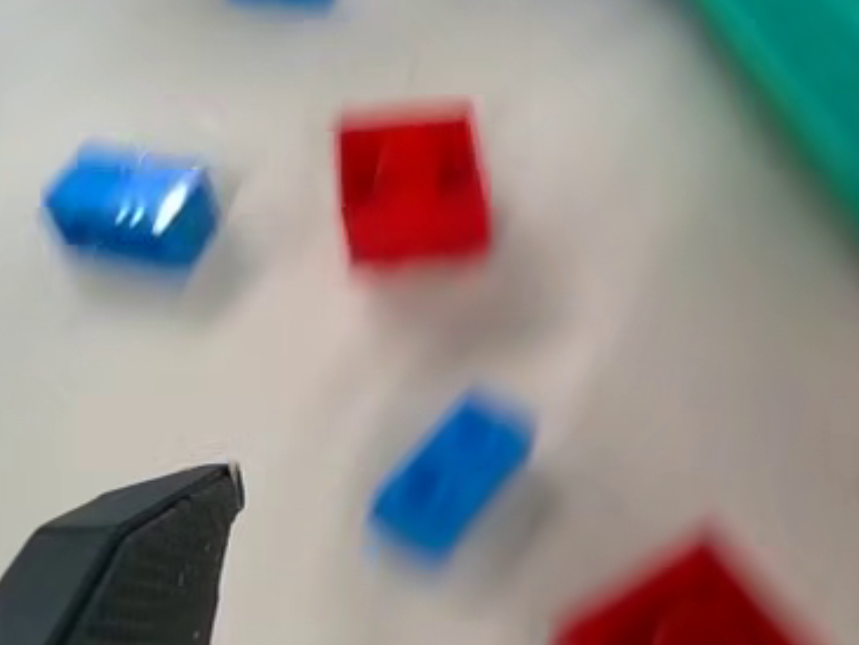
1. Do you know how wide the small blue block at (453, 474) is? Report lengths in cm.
1.7 centimeters.
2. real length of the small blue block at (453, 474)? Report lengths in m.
0.034 meters.
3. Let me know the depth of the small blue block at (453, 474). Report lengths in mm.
170 millimeters.
